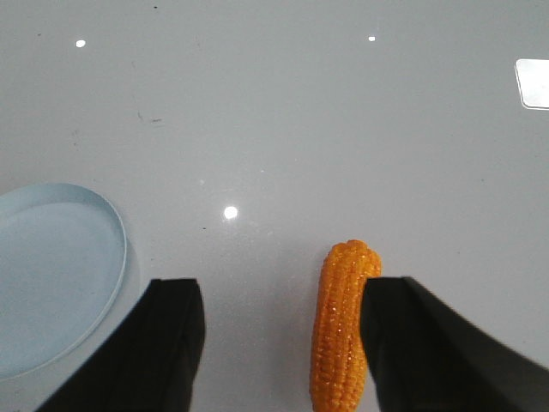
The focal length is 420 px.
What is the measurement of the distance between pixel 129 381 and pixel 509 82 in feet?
1.720

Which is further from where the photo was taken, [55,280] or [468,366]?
[55,280]

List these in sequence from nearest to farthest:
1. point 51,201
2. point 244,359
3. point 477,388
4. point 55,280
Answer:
1. point 477,388
2. point 244,359
3. point 55,280
4. point 51,201

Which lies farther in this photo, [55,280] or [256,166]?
[256,166]

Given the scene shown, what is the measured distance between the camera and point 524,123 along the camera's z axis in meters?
0.447

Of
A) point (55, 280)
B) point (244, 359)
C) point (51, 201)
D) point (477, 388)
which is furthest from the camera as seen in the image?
point (51, 201)

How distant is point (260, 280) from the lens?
372 mm

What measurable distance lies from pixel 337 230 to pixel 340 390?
151 mm

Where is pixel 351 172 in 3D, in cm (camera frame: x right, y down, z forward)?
(8.1, -2.3, 42.8)

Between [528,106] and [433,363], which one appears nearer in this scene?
[433,363]

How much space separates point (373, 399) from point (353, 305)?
7.2 cm

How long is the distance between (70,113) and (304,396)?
406 mm

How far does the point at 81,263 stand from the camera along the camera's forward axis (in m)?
0.394

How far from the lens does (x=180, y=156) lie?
0.456 meters

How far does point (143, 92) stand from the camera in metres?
0.517

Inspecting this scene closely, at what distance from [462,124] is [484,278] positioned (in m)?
0.175

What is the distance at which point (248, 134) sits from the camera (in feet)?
1.532

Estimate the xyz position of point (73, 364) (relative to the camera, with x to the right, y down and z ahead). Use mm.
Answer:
(-161, 136, 346)

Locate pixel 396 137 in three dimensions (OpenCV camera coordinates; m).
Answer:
(0.132, -0.062, 0.449)

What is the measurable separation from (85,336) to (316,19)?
18.37 inches

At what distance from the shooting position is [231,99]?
1.636 ft

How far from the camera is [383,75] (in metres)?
0.501

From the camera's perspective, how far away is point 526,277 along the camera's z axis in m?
0.357
